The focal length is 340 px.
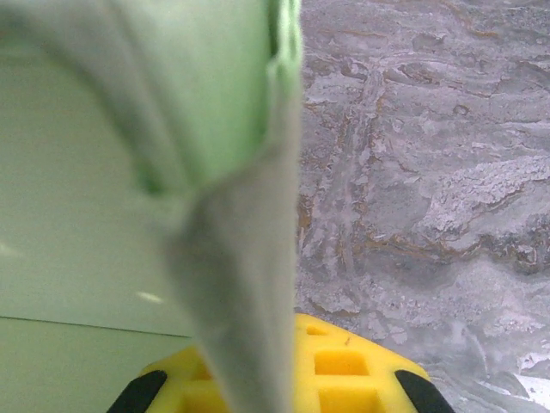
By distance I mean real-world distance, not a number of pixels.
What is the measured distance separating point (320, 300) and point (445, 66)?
25.1 centimetres

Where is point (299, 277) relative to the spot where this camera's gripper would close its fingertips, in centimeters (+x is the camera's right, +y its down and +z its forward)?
(1.7, 2.0, 17.2)

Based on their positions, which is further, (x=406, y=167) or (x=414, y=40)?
(x=414, y=40)

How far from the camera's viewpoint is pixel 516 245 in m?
0.274

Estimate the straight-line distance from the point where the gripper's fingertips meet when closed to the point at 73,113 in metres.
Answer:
0.115

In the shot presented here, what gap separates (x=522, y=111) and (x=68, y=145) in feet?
1.186

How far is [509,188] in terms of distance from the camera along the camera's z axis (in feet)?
0.942

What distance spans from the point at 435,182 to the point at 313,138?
0.368ft

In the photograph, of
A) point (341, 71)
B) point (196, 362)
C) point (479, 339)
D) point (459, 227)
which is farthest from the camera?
point (341, 71)

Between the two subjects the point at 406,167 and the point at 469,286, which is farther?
the point at 406,167

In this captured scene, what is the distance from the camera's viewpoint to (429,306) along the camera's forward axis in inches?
10.27

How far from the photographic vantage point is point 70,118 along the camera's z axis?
0.131 metres

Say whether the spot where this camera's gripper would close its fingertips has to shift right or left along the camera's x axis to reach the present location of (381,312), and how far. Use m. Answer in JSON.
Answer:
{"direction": "right", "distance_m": 0.080}

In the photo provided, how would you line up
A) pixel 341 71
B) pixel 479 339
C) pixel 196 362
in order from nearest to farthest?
pixel 196 362, pixel 479 339, pixel 341 71

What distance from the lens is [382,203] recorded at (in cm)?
28.3

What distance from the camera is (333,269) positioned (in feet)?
0.879

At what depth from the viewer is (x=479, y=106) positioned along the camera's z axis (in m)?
0.308

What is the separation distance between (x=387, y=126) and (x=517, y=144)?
0.387 feet

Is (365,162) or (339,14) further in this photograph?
(339,14)

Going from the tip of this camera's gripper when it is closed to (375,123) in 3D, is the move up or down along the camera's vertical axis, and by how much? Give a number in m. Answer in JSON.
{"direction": "up", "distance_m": 0.111}

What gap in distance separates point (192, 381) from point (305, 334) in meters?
0.028

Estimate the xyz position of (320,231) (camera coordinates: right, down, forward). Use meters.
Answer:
(0.037, 0.020, 0.276)

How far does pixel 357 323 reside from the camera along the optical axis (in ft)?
0.844

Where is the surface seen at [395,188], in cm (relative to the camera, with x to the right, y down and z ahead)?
(10.2, -1.5, 28.6)

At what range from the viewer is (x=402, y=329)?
256mm

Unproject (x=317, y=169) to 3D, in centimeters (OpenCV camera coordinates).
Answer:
(3.6, -3.2, 29.0)

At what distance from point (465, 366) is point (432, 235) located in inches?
3.95
